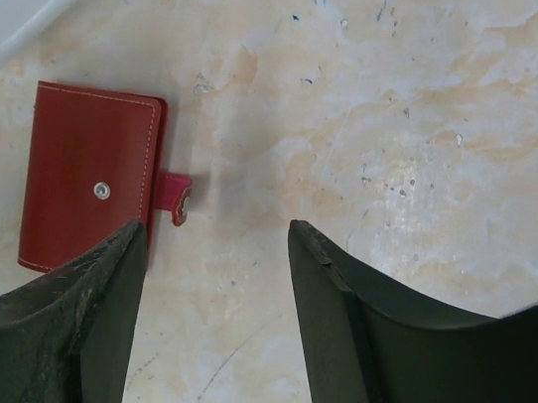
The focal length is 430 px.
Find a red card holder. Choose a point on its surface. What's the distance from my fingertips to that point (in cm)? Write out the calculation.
Where the fingertips would meet: pixel (219, 226), depth ≈ 14.9 cm
Red card holder: pixel (97, 182), depth ≈ 22.6 cm
Ahead = object depth - fingertip depth = 22.6 - 14.9 = 7.7 cm
Right of the fingertips ≈ -6.6 cm
Down from the fingertips ≈ -1.3 cm
Total distance = √(ahead² + right² + down²) = √(7.7² + (-6.6)² + (-1.3)²) = 10.2 cm
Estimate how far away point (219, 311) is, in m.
0.247
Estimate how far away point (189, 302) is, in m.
0.249
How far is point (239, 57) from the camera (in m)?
0.234
